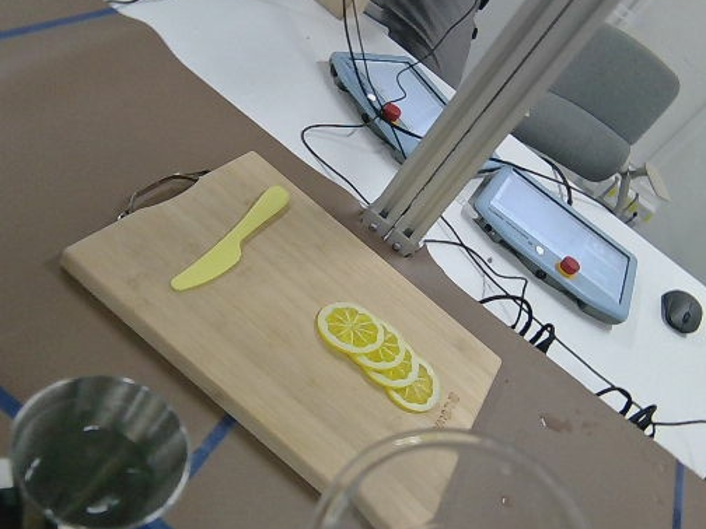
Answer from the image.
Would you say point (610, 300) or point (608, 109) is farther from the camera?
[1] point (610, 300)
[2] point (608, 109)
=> 2
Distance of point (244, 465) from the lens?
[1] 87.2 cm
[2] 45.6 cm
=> 2
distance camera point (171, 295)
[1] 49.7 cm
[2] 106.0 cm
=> 1
